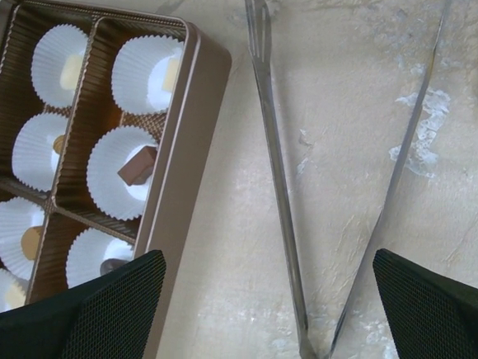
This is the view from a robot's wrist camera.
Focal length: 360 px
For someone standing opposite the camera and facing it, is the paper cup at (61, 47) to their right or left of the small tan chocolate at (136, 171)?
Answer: Right
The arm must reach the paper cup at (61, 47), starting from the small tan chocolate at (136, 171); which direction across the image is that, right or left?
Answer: Left
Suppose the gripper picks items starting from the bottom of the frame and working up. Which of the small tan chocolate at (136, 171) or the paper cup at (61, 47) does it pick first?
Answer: The small tan chocolate
